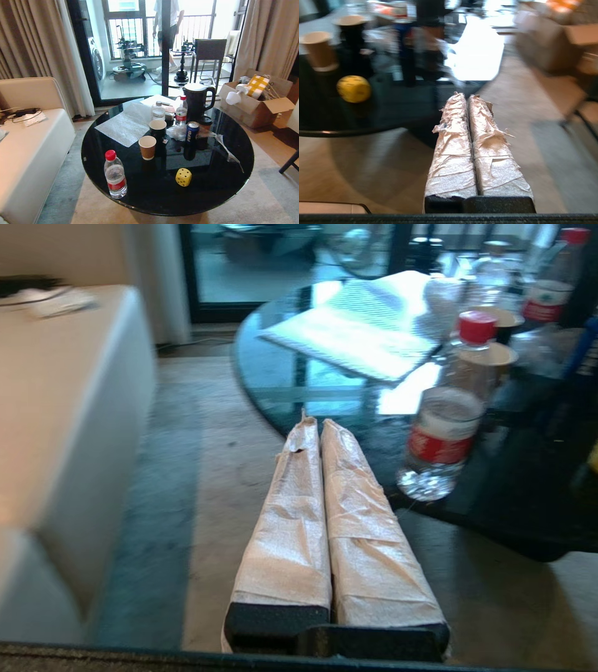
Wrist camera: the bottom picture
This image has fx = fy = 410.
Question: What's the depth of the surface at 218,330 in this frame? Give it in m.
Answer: Roughly 1.874 meters.

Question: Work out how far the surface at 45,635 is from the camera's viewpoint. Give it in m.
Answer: 0.467 meters or so.

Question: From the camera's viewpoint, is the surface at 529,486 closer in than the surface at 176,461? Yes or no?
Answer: Yes

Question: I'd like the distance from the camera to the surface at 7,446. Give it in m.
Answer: Roughly 0.535 meters from the viewpoint.

